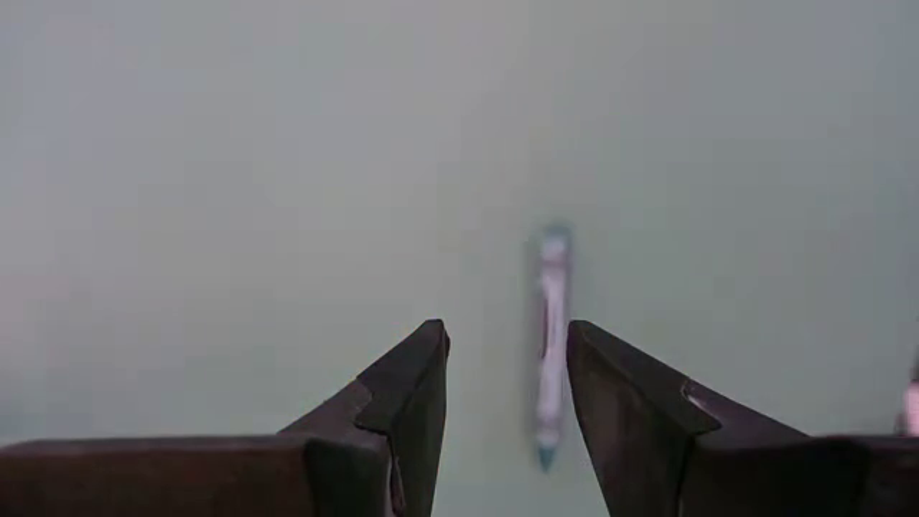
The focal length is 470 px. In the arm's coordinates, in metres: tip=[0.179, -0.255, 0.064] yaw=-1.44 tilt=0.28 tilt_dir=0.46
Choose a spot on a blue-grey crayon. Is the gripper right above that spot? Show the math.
Blue-grey crayon: pixel (550, 345)
Where the gripper would land: (507, 295)
Offset right in the picture ≈ 0.017 m
Offset up in the picture ≈ -0.019 m
Picture right, in the arm's axes = (cos(yaw), sin(yaw)) = (cos(-1.44), sin(-1.44)) = (0.130, -0.991)
Picture up, in the arm's axes = (-sin(yaw), cos(yaw)) = (0.991, 0.130)
Move = offset right * picture right + offset up * picture up = 0.017 * (0.130, -0.991) + (-0.019) * (0.991, 0.130) = (-0.017, -0.019) m
Goal = tip + move = (0.179, -0.255) + (-0.017, -0.019) = (0.162, -0.274) m
Length of the move = sqrt((-0.017)^2 + (-0.019)^2) = 0.025 m
Lined up (within 0.02 m)? 0.025 >= 0.02, so no
